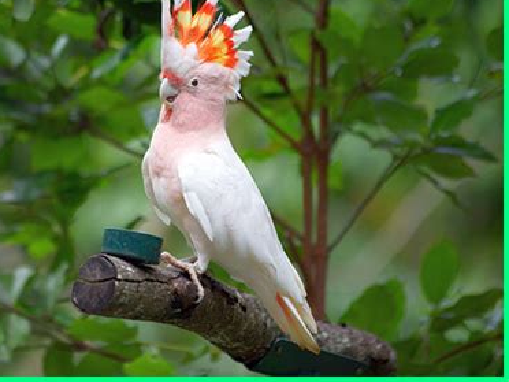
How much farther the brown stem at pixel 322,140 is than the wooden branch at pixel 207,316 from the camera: 0.41m.
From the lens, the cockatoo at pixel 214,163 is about 1.52m away.
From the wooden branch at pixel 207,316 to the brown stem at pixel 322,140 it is 0.47m.
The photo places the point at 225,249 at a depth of 1.52m.
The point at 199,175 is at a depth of 1.50m.
